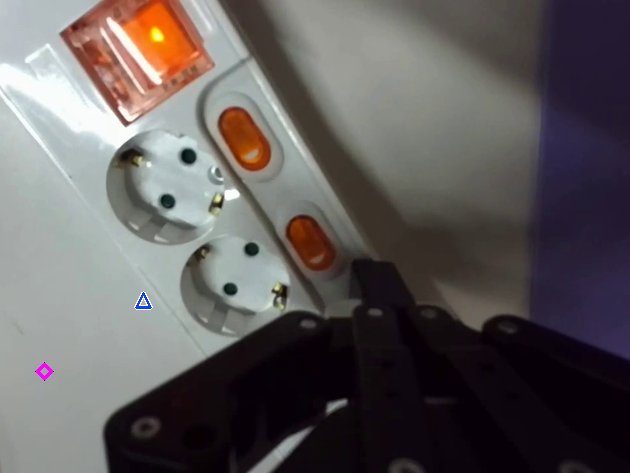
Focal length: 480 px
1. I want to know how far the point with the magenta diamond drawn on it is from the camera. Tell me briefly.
That's 227 millimetres.
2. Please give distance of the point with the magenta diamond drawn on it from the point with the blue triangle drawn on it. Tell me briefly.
Somewhere around 66 millimetres.
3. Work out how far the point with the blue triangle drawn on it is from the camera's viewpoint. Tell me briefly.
Depth: 215 millimetres.
